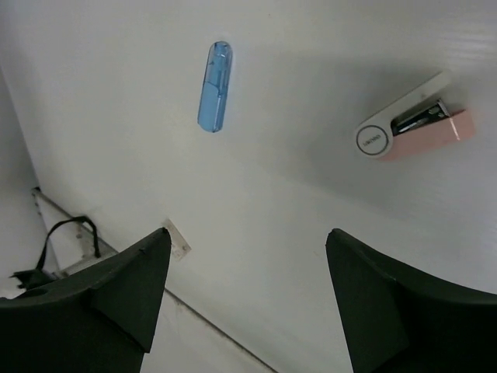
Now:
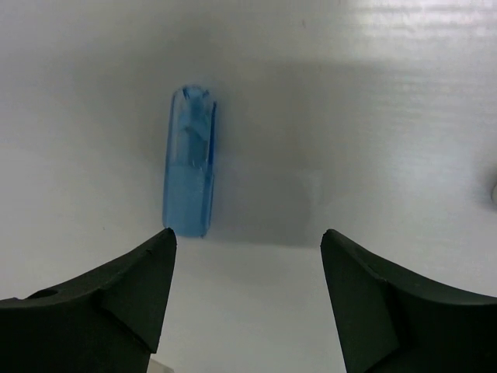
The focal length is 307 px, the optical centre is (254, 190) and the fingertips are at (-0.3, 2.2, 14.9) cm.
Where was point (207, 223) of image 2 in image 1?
[219, 124]
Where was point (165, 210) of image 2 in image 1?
[201, 111]
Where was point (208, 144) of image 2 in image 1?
[222, 75]
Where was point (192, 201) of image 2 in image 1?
[212, 106]
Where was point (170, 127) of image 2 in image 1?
[207, 61]
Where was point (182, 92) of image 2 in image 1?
[214, 44]
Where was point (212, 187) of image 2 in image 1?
[223, 102]
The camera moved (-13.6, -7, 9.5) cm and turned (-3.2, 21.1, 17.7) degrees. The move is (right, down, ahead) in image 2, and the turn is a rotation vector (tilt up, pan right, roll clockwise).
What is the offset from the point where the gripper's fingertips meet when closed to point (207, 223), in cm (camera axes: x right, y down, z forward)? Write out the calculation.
In image 1: (219, 124)
Lens distortion: small
With the camera's turn undone = (219, 124) rotated by (3.2, -21.1, -17.7) degrees = (68, 131)
Shift in x = 68 - 207 = -139 px
Pixels from centre = 68 - 254 = -186 px
Depth = (focal length * move right - pixels from centre * move ahead) / shift = (307 * (-13.6) - (-186) * 9.5) / (-139) = (-4175.2 - (-1767)) / (-139) = -2408.2 / (-139) = 17.3 cm
Right of the camera = (x - centre x) * depth / focal length = (207 - 254) * 17.3 / 307 = -2.6 cm
Down from the camera = (y - centre y) * depth / focal length = (223 - 190) * 17.3 / 307 = 1.9 cm
From the fingertips = (right, down, depth) - fingertips = (-2.6, 1.9, 17.3) - (-0.3, 2.2, 14.9) = (-2.3, -0.3, 2.4) cm
If I closed now, would that point be between the fingertips? no
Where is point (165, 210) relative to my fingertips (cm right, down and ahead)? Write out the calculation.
In image 1: (201, 111)
Lens distortion: small
With the camera's turn undone = (201, 111) rotated by (3.2, -21.1, -17.7) degrees = (40, 121)
Shift in x = 40 - 165 = -125 px
Pixels from centre = 40 - 254 = -214 px
Depth = (focal length * move right - pixels from centre * move ahead) / shift = (307 * (-13.6) - (-214) * 9.5) / (-125) = (-4175.2 - (-2033)) / (-125) = -2142.2 / (-125) = 17.1 cm
Right of the camera = (x - centre x) * depth / focal length = (165 - 254) * 17.1 / 307 = -5.0 cm
Down from the camera = (y - centre y) * depth / focal length = (210 - 190) * 17.1 / 307 = 1.1 cm
From the fingertips = (right, down, depth) - fingertips = (-5.0, 1.1, 17.1) - (-0.3, 2.2, 14.9) = (-4.7, -1.1, 2.2) cm
If I closed now, would that point be between the fingertips? no
